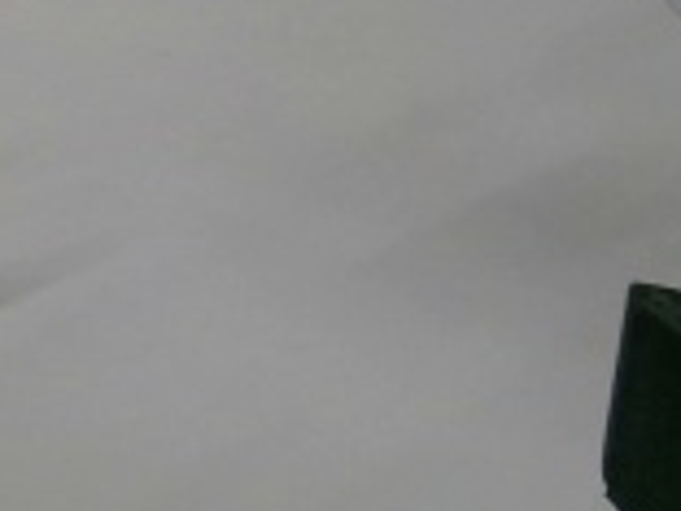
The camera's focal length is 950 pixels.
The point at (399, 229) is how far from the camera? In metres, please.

Maybe 0.332 metres.

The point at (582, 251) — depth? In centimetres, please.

34.5 centimetres or so.

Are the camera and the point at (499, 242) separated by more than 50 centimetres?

no

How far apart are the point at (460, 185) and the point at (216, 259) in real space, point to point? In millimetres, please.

They're about 103 millimetres apart.

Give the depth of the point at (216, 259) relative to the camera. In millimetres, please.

Looks like 300 millimetres.

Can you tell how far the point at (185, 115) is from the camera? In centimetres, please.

It's about 35.5 centimetres away.

